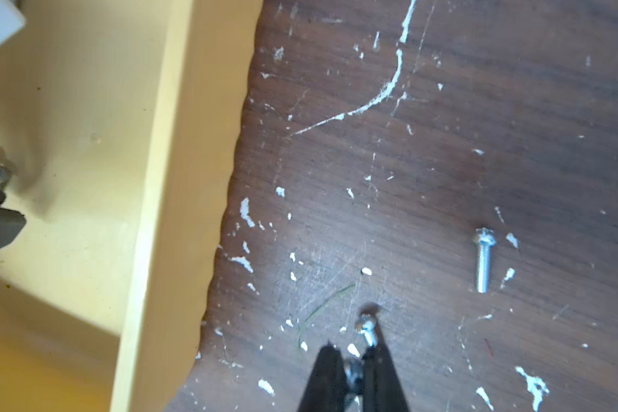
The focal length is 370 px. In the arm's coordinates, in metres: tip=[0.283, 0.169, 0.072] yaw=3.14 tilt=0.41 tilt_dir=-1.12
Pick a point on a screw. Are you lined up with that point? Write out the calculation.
Screw: pixel (368, 327)
Going straight down, the gripper lands at: (376, 273)
Gap right in the image: about -0.003 m
Gap up in the image: about -0.021 m
Image right, in the arm's axes = (cos(yaw), sin(yaw)) = (cos(3.14), sin(3.14)) = (-1.000, 0.002)
Image up, in the arm's axes = (-sin(yaw), cos(yaw)) = (-0.002, -1.000)
Move = gap right * image right + gap up * image up = -0.003 * (-1.000, 0.002) + (-0.021) * (-0.002, -1.000) = (0.003, 0.021) m
Target = tip + move = (0.283, 0.169) + (0.003, 0.021) = (0.286, 0.190) m
Distance to move = sqrt(0.003^2 + 0.021^2) = 0.021 m
Lined up (within 0.02 m)? 0.021 >= 0.02, so no
